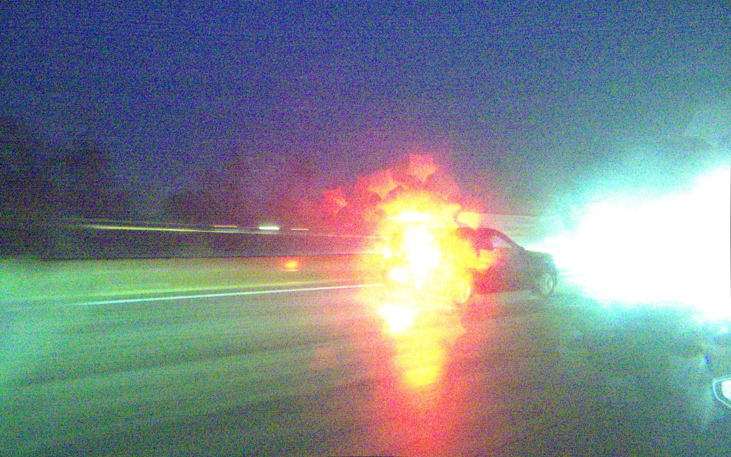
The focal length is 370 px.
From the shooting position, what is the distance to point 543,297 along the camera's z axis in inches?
341

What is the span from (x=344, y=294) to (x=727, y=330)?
6.15 metres

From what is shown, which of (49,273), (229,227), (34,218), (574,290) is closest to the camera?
(49,273)

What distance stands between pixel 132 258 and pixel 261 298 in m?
3.79

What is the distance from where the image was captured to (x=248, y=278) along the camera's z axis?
1042cm

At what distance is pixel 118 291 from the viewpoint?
29.0ft

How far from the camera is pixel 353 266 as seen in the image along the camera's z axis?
21.5ft

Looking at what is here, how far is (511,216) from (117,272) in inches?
1242

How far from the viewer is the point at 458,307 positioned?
752cm

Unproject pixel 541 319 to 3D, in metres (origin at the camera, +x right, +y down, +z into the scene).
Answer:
(2.98, 1.46, 6.44)

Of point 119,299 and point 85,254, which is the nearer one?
point 119,299

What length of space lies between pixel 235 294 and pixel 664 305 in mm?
9338

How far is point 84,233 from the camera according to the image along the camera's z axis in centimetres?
3681

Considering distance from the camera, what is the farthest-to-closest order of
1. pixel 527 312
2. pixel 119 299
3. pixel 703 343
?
pixel 119 299, pixel 527 312, pixel 703 343

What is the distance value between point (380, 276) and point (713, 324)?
567 cm

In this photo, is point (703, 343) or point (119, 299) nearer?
point (703, 343)

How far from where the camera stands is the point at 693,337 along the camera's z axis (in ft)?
17.8

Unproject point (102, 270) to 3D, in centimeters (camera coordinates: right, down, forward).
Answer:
(-627, 90, 885)

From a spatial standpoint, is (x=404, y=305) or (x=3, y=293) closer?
(x=404, y=305)

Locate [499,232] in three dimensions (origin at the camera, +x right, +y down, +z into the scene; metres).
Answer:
(11.63, 0.06, 33.19)

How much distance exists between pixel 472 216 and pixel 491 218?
2307mm

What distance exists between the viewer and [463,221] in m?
31.1

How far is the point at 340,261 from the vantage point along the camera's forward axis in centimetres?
656
